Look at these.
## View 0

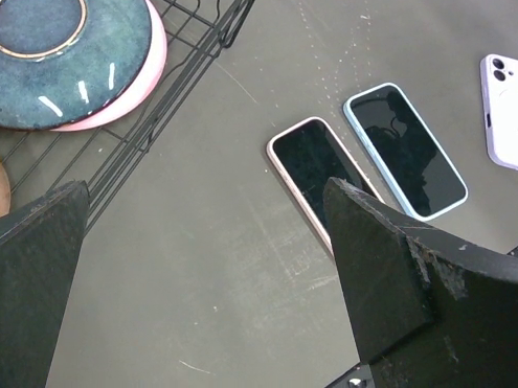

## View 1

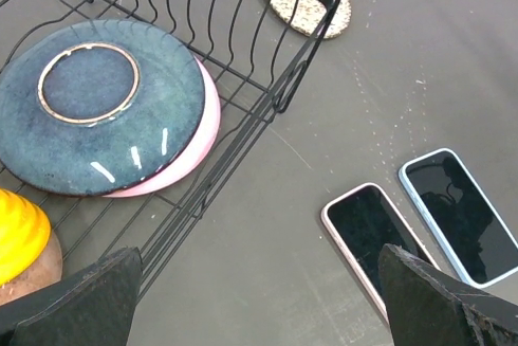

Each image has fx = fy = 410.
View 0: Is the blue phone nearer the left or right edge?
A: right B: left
A: right
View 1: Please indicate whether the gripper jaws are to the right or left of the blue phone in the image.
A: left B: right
A: left
